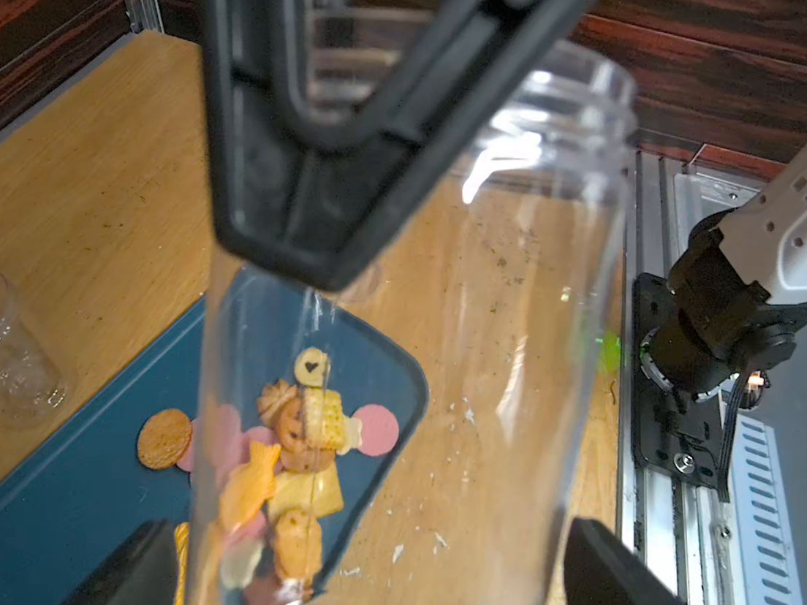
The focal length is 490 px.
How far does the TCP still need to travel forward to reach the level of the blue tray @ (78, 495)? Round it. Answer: Estimated 7 in.
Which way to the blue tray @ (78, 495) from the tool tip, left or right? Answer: I'm going with left.
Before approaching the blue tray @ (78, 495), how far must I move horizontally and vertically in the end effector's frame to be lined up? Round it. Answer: Move 8 in left and 8 in down.
